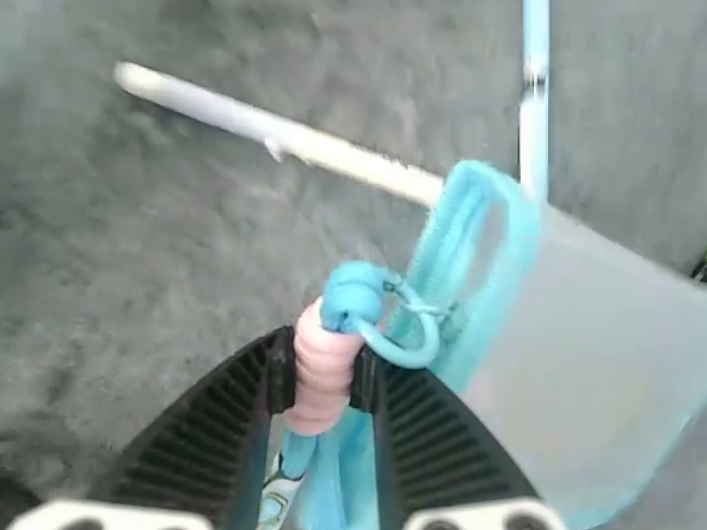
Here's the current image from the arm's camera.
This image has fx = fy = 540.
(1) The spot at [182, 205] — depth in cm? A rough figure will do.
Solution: Approximately 23 centimeters.
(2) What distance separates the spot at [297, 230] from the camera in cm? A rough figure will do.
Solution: Approximately 24 centimeters.
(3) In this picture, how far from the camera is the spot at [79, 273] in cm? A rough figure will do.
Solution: Approximately 24 centimeters.
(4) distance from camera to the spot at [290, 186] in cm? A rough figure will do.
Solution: Approximately 24 centimeters.
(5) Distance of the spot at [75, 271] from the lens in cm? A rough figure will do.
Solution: Approximately 24 centimeters.
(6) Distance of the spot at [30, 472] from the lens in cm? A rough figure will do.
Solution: Approximately 25 centimeters.
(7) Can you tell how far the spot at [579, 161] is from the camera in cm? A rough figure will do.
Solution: Approximately 25 centimeters.
